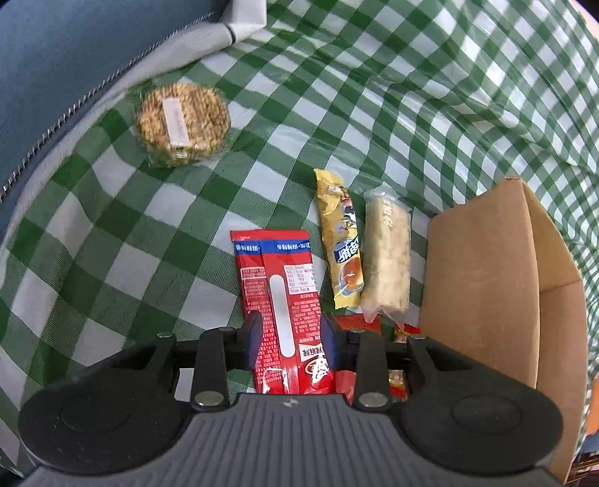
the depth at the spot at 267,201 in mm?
232mm
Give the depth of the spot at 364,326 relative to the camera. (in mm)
223mm
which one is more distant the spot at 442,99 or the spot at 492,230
The spot at 442,99
